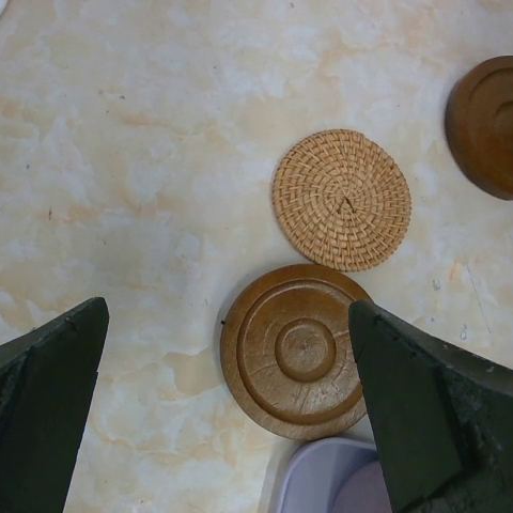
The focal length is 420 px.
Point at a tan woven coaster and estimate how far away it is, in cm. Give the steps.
Position in the image: (340, 189)
Endpoints: (290, 149), (393, 252)
Size in the image = √((393 − 290)² + (252 − 149)²) = 146 px
Real size ≈ 10.0 cm
Depth = focal length × real size / size in the image = 420 × 10.0 / 146 = 28.8 cm
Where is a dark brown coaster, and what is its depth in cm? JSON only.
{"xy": [494, 106], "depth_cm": 30.7}
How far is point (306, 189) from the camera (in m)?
0.28
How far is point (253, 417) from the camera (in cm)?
25.5
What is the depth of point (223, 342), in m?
0.26
